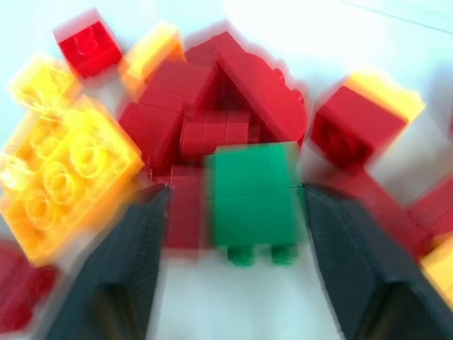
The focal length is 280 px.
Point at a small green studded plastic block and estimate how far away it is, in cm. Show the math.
Position in the image: (253, 180)
Edges: (250, 146), (259, 245)
Span in pixels = sqrt((259 - 250)**2 + (245 - 146)**2) = 99 px
Actual span ~ 3.6 cm
Depth = focal length * actual span / span in pixels = 280 * 3.6 / 99 = 10.2 cm
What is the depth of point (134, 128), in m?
0.118
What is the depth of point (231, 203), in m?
0.097
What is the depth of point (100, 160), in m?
0.107
